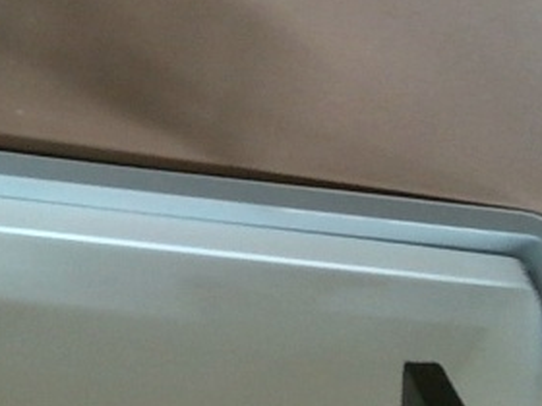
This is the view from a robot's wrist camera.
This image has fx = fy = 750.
How do the shallow white plastic drawer at pixel (88, 325) and the point at (171, 33) compare, which is closer to the camera? -> The point at (171, 33).
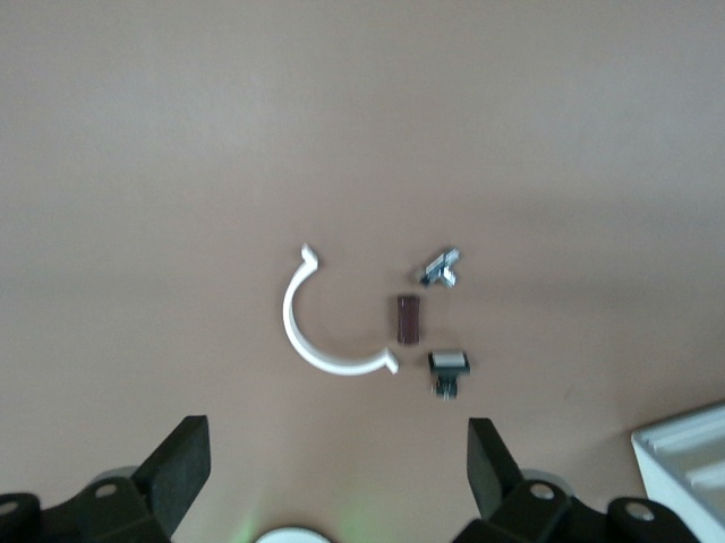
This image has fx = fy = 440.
How do the point at (675, 167) and the point at (171, 412) compare, which is closer to the camera? -> The point at (675, 167).
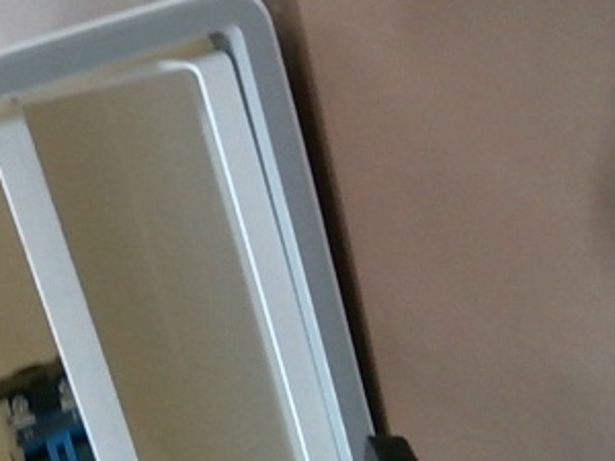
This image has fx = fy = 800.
How do the point at (599, 126) and the point at (85, 39) compare, which is closer to the camera? -> The point at (599, 126).
